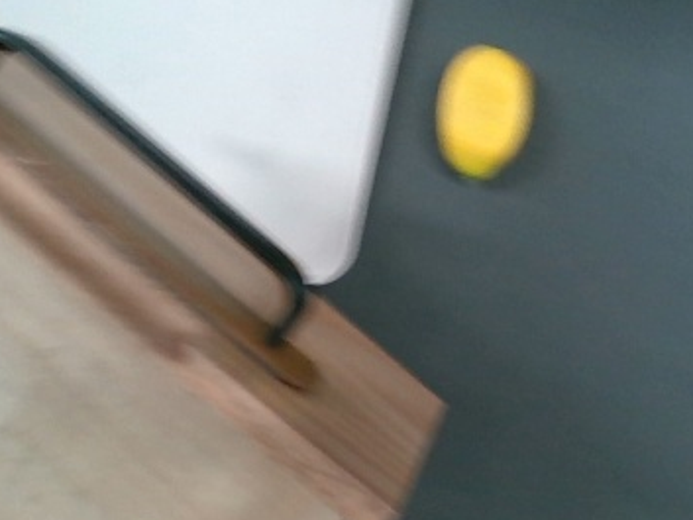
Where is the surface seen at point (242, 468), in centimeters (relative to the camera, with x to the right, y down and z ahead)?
(-5.0, 10.3, 37.9)

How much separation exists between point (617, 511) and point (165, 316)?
0.418 m

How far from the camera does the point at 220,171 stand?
1.891 feet

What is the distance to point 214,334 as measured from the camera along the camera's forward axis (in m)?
0.272

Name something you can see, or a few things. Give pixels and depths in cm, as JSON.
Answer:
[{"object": "handle", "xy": [161, 165], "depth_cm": 30.8}, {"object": "yellow lemon", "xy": [487, 108], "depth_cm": 48.7}, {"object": "drawer", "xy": [40, 403], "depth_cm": 40.7}, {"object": "pale tray", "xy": [181, 30], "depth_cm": 56.9}]

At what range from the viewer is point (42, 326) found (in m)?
0.400

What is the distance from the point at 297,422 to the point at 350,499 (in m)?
0.032

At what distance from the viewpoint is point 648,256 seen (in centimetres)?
51.2

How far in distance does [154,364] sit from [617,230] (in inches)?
12.59

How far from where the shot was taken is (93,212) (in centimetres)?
29.2

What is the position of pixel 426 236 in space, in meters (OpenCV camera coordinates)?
(0.059, -0.017, 0.549)

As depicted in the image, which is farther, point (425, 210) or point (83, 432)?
point (425, 210)

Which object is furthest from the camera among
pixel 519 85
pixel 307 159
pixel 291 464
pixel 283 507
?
pixel 307 159

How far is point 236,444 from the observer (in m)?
0.379

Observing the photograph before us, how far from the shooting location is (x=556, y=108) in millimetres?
515

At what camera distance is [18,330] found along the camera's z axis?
40.3 centimetres

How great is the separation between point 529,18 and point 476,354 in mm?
239
